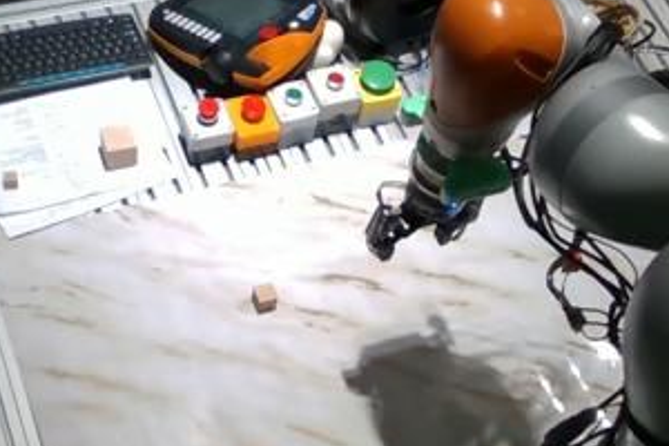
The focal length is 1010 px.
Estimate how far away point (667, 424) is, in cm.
78.7
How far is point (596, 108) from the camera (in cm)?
84.8
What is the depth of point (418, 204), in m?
1.214
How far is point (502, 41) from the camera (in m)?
0.946
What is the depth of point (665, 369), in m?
0.738
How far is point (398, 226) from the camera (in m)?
1.271
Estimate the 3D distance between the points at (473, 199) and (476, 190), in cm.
1.1
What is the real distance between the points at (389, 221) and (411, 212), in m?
0.030
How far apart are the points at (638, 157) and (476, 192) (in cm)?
44.7
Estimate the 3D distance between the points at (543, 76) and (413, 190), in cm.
25.3
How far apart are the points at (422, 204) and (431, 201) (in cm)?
1.4
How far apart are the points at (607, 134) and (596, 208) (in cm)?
6.0
